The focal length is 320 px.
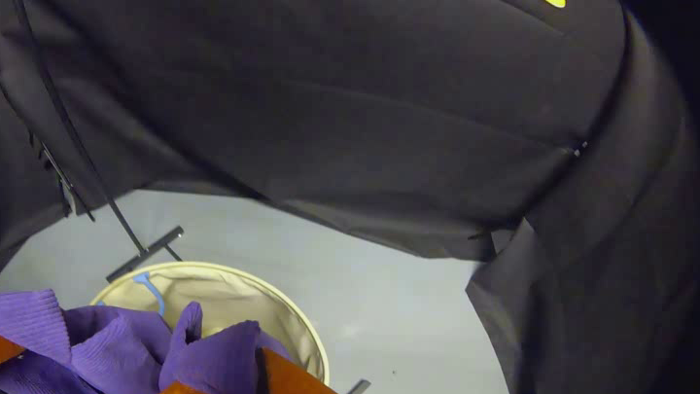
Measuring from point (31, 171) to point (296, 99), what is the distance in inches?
40.72

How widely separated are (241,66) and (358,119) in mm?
299

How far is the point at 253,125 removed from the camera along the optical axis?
73.9 cm

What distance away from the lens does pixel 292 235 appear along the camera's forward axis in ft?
3.133

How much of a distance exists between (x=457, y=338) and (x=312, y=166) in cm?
74.9

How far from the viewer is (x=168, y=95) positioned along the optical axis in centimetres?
65.7

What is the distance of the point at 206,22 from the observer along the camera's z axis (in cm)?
51.1

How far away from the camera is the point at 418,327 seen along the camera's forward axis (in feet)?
2.822

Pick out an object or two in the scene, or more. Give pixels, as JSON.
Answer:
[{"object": "hamper", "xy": [300, 327]}]

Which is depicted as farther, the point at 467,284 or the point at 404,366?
the point at 467,284

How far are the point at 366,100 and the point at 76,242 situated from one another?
1.088 meters

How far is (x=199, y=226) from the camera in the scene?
2.968ft

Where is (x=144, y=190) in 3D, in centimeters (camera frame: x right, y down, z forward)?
(-73.1, -3.9, 94.4)

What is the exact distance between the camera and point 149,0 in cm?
44.1

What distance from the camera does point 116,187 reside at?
909mm

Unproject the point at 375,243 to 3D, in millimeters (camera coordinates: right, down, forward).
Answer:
(88, 167, 1002)
